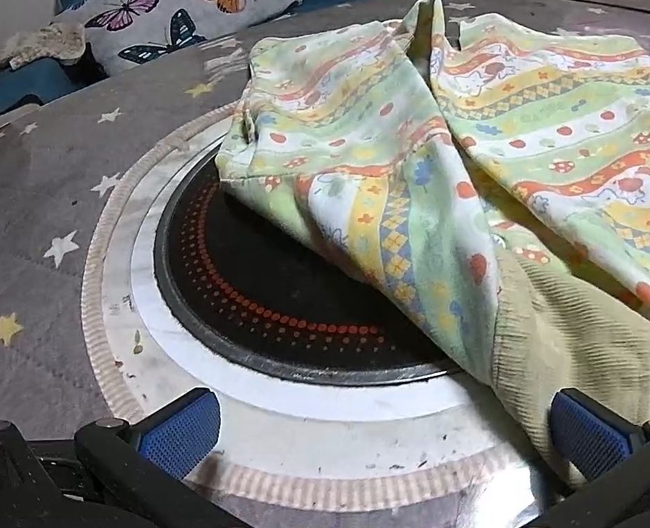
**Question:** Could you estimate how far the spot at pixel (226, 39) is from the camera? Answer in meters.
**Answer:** ~0.49 meters.

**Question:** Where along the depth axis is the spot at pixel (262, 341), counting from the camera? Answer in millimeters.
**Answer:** ~208 millimeters.

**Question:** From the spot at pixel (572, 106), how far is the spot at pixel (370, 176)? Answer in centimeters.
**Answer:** ~14 centimeters.

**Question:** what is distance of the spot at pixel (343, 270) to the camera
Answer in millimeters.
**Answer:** ~220 millimeters.

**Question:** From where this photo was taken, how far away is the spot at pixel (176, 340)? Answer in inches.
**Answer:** ~9 inches.

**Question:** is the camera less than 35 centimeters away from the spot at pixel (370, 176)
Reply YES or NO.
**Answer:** YES.

